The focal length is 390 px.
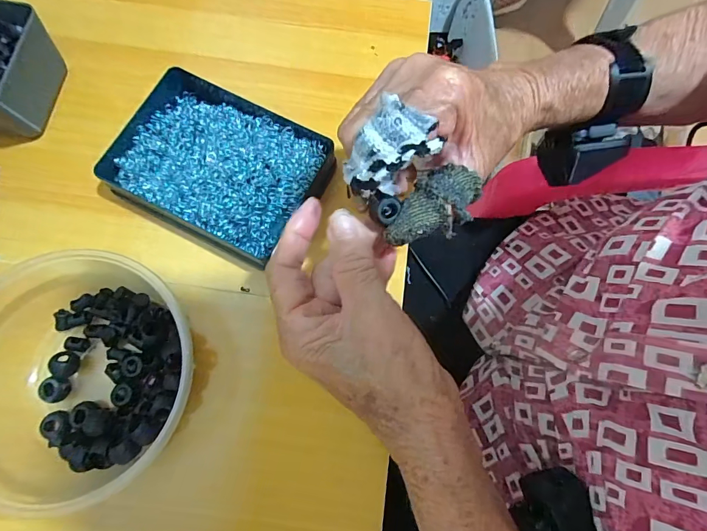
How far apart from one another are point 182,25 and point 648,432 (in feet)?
1.491

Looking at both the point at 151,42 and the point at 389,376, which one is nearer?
the point at 389,376

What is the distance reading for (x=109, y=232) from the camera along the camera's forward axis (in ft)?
1.005

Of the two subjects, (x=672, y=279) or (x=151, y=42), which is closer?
(x=672, y=279)

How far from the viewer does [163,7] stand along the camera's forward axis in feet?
1.177

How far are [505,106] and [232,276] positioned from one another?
216 millimetres

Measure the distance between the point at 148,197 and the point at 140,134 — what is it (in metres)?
0.052

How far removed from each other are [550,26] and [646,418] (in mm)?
1282

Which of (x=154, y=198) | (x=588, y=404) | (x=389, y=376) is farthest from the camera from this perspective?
(x=154, y=198)

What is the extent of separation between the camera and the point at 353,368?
182 mm

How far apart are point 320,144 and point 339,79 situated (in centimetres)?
8.4

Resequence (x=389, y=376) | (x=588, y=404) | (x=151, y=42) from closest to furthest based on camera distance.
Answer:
(x=389, y=376) < (x=588, y=404) < (x=151, y=42)

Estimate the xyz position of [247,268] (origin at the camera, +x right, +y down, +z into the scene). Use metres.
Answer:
(-0.080, 0.003, 0.299)

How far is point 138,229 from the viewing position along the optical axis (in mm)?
306

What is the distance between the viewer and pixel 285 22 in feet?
1.181

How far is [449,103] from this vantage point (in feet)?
0.616

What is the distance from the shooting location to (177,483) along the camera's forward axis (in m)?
0.266

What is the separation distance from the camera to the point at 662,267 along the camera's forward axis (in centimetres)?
21.4

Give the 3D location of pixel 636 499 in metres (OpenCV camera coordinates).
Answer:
(0.138, 0.114, 0.192)

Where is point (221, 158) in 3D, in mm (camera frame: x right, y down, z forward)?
(-101, -82, 303)

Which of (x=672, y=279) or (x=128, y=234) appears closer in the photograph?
(x=672, y=279)

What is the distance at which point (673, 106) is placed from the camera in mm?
280

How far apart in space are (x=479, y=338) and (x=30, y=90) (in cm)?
41.1
